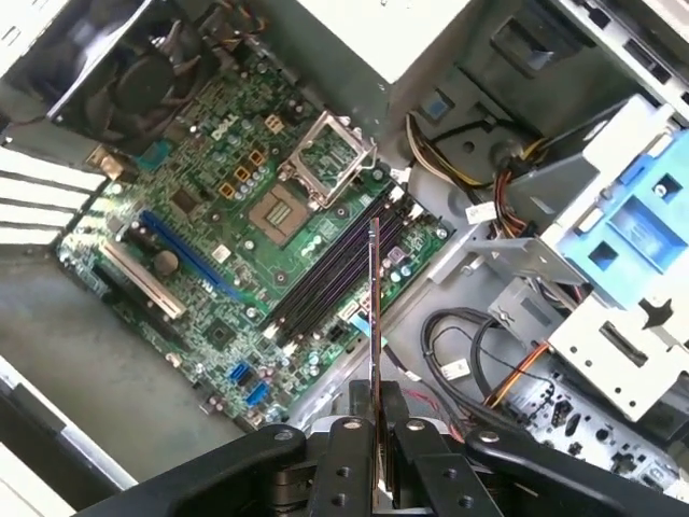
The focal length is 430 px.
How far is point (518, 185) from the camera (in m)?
0.30
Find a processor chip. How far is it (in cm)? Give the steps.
Location: (278, 214)
Opposite edges: (262, 198), (296, 231)
Apparent size = sqrt((296 - 262)^2 + (231 - 198)^2) = 47 px
Real size ≈ 4.0 cm
Depth = focal length * real size / apparent size = 430 * 4.0 / 47 = 36.6 cm
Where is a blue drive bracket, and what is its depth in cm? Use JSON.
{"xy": [630, 248], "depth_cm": 19.9}
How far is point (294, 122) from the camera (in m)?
0.35
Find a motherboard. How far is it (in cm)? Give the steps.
Location: (228, 250)
Opposite edges: (154, 346), (360, 134)
Apparent size = sqrt((360 - 154)^2 + (346 - 134)^2) = 296 px
Real size ≈ 24.9 cm
Depth = focal length * real size / apparent size = 430 * 24.9 / 296 = 36.2 cm
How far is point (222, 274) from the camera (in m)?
0.36
